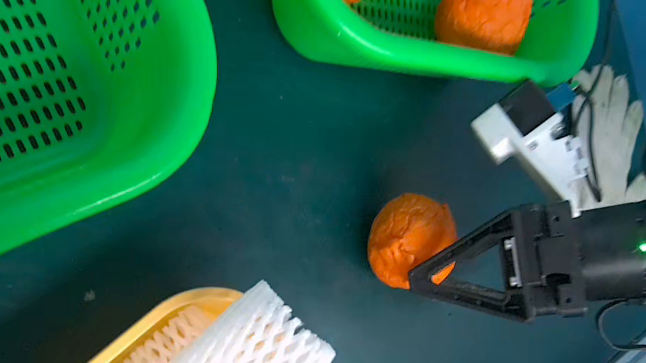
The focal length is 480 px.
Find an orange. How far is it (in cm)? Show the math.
Position in the image: (414, 225)
Endpoints: (372, 270), (440, 203)
Span in pixels = √((440 − 372)² + (270 − 203)²) = 95 px
True span ≈ 6.6 cm
Depth = focal length × true span ÷ span in pixels = 480 × 6.6 ÷ 95 = 33.3 cm
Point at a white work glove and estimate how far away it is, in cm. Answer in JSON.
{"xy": [613, 118], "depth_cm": 51.5}
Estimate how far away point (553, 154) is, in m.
0.31
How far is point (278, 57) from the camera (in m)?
0.34
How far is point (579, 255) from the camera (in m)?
0.28
